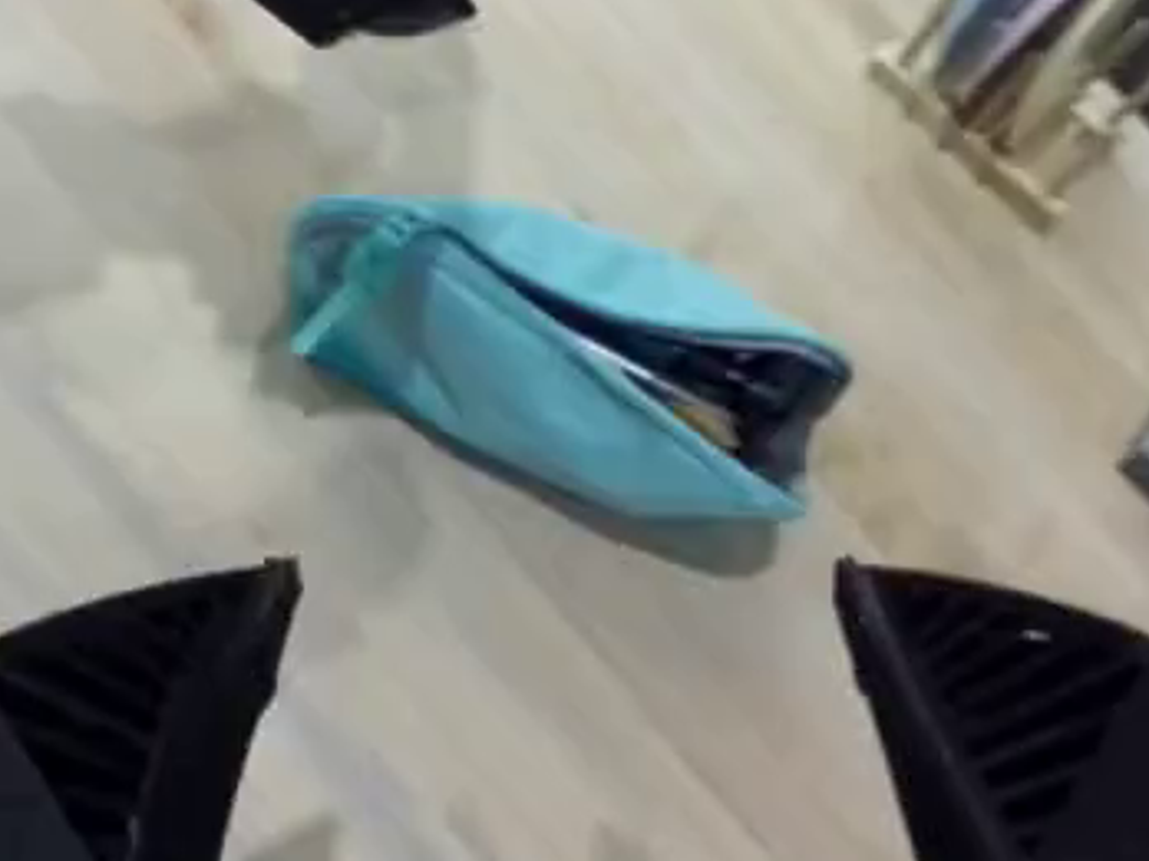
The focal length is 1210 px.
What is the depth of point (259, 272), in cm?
52.0
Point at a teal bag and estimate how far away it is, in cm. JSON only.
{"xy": [529, 331], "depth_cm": 45.1}
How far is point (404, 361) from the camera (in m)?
0.482
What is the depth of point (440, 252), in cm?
44.6
